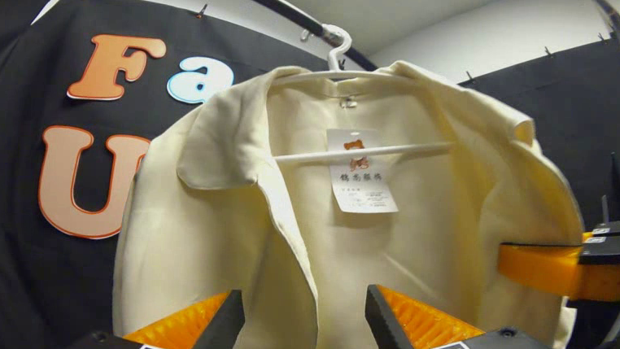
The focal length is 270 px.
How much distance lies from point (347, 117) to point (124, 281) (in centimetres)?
26.6

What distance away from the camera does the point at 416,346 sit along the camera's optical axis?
0.08 meters

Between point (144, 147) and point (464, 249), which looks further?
point (144, 147)

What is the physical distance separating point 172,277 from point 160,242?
0.106 feet

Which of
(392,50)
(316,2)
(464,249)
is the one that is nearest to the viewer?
(464,249)

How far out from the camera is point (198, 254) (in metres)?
0.18

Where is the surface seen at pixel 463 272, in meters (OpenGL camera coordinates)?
(0.136, -0.098, -0.187)

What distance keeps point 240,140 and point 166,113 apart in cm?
61.8

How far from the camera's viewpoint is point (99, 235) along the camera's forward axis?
454 mm

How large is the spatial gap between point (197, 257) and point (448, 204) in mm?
218

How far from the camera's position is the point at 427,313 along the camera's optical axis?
103 mm

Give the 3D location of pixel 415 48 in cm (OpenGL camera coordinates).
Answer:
(111.8, 150.0, -228.1)

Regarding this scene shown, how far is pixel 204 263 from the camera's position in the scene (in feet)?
0.58

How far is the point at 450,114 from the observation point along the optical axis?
213mm

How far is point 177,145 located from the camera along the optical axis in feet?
0.69

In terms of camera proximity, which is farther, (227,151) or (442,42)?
(442,42)

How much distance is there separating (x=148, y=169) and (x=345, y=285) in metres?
0.20

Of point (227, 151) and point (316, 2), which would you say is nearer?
point (227, 151)

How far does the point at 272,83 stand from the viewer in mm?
237

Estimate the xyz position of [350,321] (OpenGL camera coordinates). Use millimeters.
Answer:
(34, -140, -185)

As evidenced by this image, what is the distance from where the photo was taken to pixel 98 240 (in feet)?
1.47

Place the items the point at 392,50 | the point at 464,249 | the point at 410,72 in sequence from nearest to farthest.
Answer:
the point at 464,249 → the point at 410,72 → the point at 392,50

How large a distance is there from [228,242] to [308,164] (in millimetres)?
105
